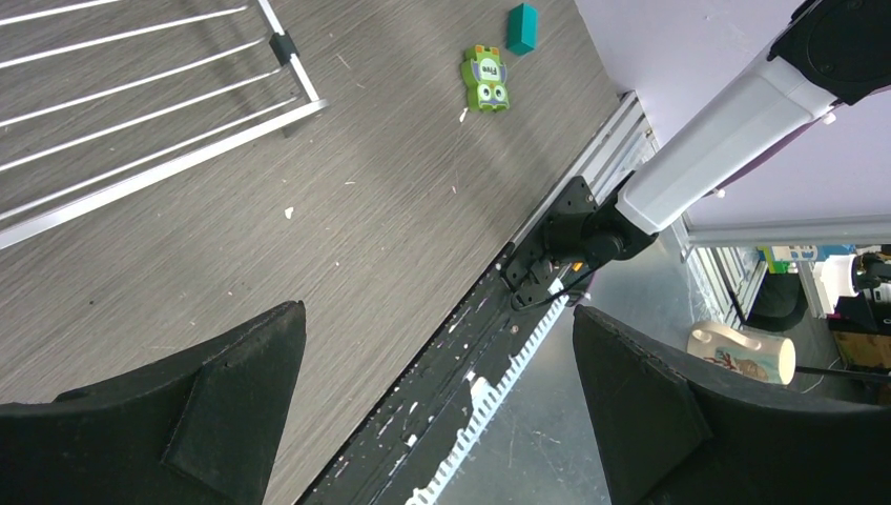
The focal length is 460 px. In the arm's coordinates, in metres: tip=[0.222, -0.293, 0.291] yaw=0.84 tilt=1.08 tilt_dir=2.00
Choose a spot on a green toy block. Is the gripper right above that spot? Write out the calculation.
Green toy block: at (483, 71)
Where the gripper would land: (239, 296)
Gap right in the picture ≈ 0.242 m
Gap up in the picture ≈ 0.251 m
Picture right, in the arm's axes = (cos(yaw), sin(yaw)) = (cos(0.84), sin(0.84)) = (0.667, 0.745)
Picture up, in the arm's axes = (-sin(yaw), cos(yaw)) = (-0.745, 0.667)
Move = gap right × picture right + gap up × picture up = 0.242 × (0.667, 0.745) + 0.251 × (-0.745, 0.667) = (-0.026, 0.348) m
Target = tip + move = (0.222, -0.293) + (-0.026, 0.348) = (0.196, 0.055) m
Length of the move = √((-0.026)² + 0.348²) = 0.349 m
Lined up (within 0.02 m)? 0.349 ≥ 0.02, so no
